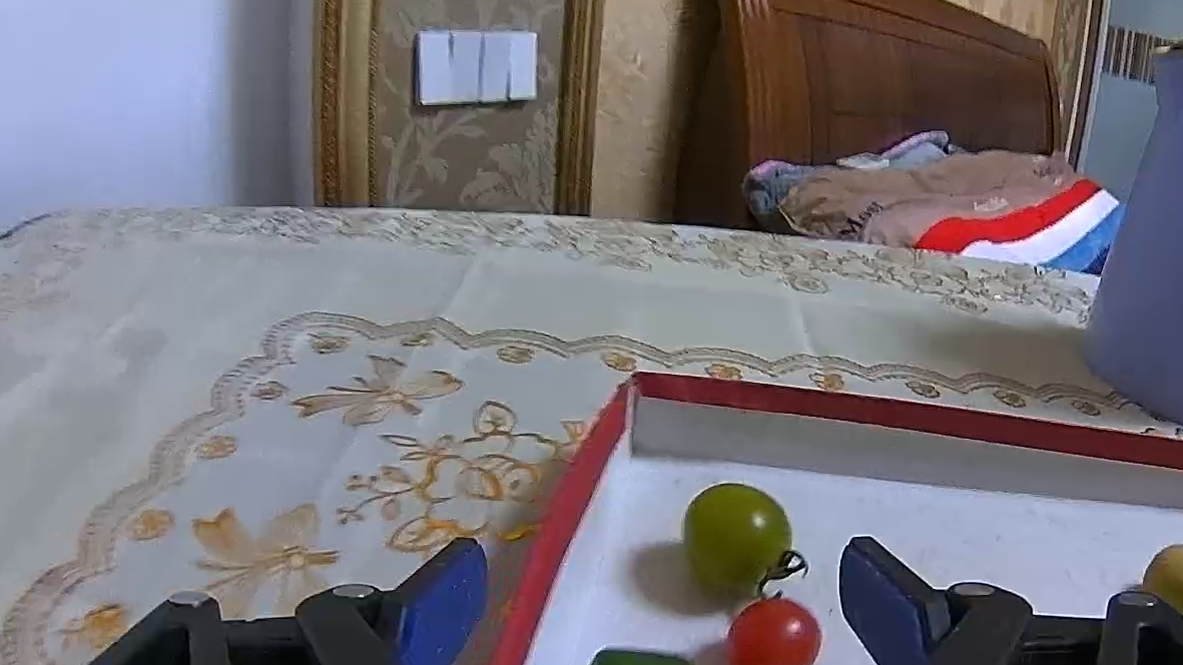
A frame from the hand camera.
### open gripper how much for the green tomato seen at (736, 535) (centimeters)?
To grasp the green tomato seen at (736, 535), the gripper must open about 3.4 cm.

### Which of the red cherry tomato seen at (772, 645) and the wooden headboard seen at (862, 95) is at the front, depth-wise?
Comparing the red cherry tomato seen at (772, 645) and the wooden headboard seen at (862, 95), the smaller distance from the camera belongs to the red cherry tomato.

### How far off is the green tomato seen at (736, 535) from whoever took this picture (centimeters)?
Relative to the camera, the green tomato seen at (736, 535) sits at a depth of 22.4 cm.

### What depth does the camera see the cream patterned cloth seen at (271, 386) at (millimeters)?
In camera coordinates, the cream patterned cloth seen at (271, 386) has a depth of 321 mm.

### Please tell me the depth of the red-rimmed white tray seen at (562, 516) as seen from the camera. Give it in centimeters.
In camera coordinates, the red-rimmed white tray seen at (562, 516) has a depth of 22.1 cm.

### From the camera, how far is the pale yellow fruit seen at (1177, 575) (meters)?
The pale yellow fruit seen at (1177, 575) sits 0.220 m from the camera.

